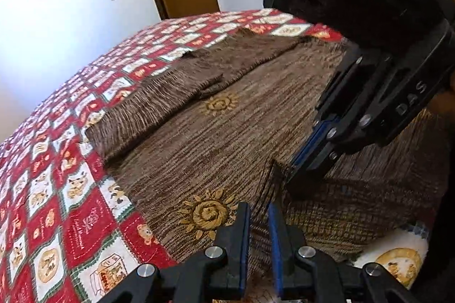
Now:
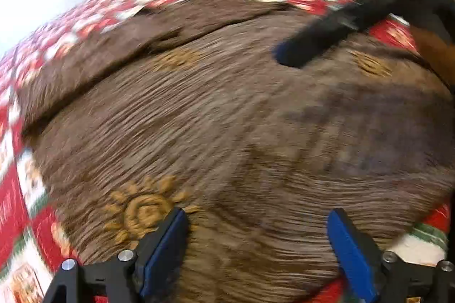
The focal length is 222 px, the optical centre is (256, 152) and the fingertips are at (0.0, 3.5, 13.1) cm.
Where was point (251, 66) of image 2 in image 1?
[279, 104]
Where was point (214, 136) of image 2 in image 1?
[252, 160]
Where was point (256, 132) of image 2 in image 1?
[282, 155]
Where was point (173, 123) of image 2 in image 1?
[223, 153]
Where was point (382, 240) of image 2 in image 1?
[377, 234]
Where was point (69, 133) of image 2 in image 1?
[146, 165]
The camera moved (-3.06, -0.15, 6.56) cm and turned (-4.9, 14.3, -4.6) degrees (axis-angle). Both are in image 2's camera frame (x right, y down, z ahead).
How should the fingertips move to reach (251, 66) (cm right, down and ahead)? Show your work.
In image 1: (279, 104)
Lens distortion: small
With the camera's turn undone = (279, 104) rotated by (4.9, -14.3, 4.6) degrees = (228, 83)
Parallax in x = 228 - 251 = -23 px
Pixels from centre = 228 - 256 = -28 px
Depth = (focal length * move right - pixels from centre * move ahead) / parallax = (222 * (-3.06) - (-28) * 6.56) / (-23) = (-679.32 - (-183.68)) / (-23) = -495.64 / (-23) = 21.5 cm
Right of the camera ~ -0.5 cm
Down from the camera ~ -8.8 cm
From the fingertips = (right, down, depth) - fingertips = (-0.5, -8.8, 21.5) - (0.0, 3.5, 13.1) = (-0.5, -12.3, 8.4) cm
Is that point where the fingertips would close? no
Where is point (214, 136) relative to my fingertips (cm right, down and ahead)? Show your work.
In image 1: (252, 160)
Lens distortion: small
With the camera's turn undone = (252, 160) rotated by (4.9, -14.3, 4.6) degrees = (195, 138)
Parallax in x = 195 - 214 = -19 px
Pixels from centre = 195 - 256 = -61 px
Depth = (focal length * move right - pixels from centre * move ahead) / parallax = (222 * (-3.06) - (-61) * 6.56) / (-19) = (-679.32 - (-400.16)) / (-19) = -279.16 / (-19) = 14.7 cm
Right of the camera = (x - centre x) * depth / focal length = (214 - 256) * 14.7 / 222 = -2.8 cm
Down from the camera = (y - centre y) * depth / focal length = (136 - 152) * 14.7 / 222 = -1.1 cm
From the fingertips = (right, down, depth) - fingertips = (-2.8, -1.1, 14.7) - (0.0, 3.5, 13.1) = (-2.8, -4.6, 1.6) cm
Is that point where the fingertips would close? no
